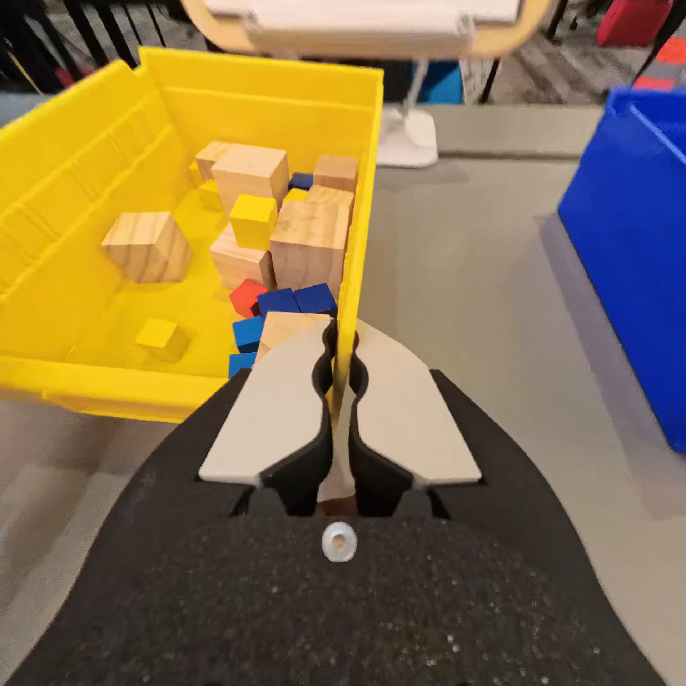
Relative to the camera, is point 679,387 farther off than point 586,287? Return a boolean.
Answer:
False
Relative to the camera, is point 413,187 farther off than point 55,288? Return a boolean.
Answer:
True
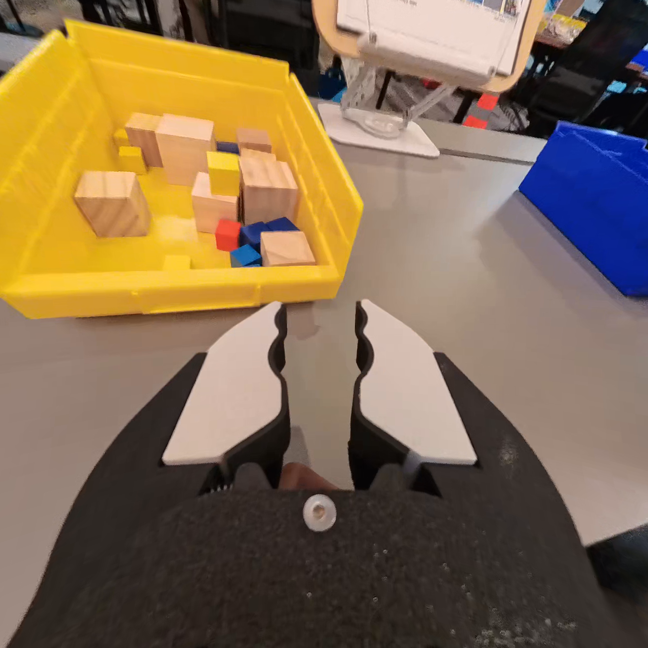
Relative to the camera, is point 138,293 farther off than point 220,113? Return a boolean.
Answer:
False
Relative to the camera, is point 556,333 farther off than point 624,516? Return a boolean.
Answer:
True
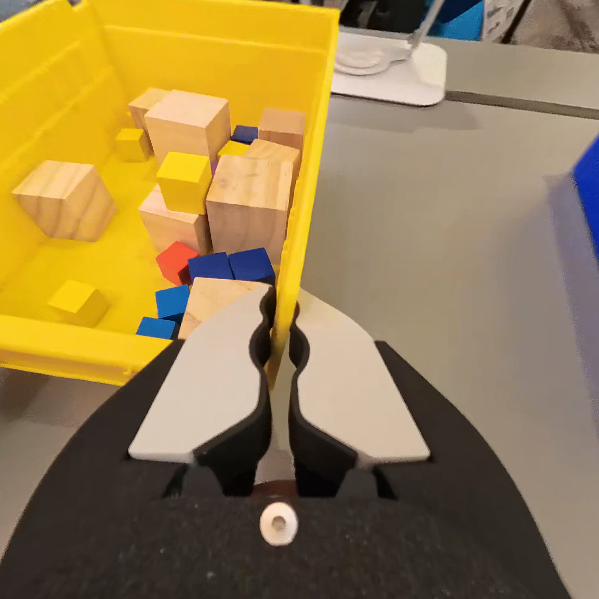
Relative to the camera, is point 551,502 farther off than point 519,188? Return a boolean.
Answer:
False
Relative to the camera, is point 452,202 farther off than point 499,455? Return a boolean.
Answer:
True
